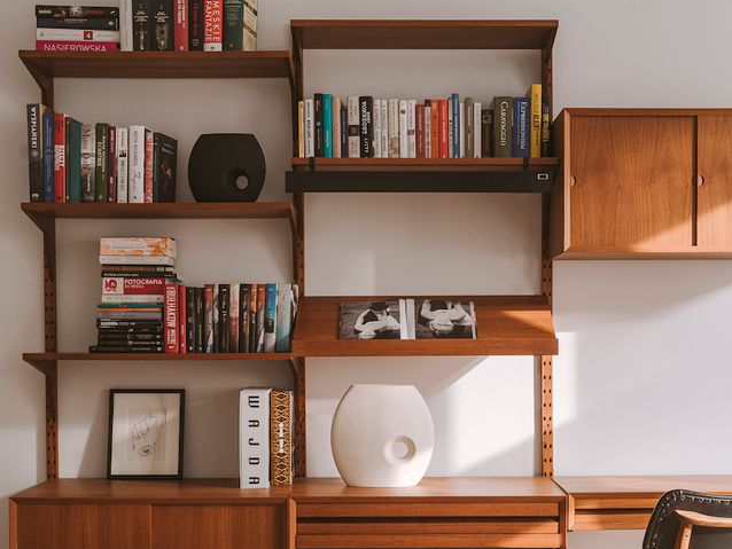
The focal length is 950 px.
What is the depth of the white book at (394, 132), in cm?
295.5
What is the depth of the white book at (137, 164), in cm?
292.4
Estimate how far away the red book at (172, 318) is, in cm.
291.0
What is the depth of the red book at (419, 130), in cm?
296.3
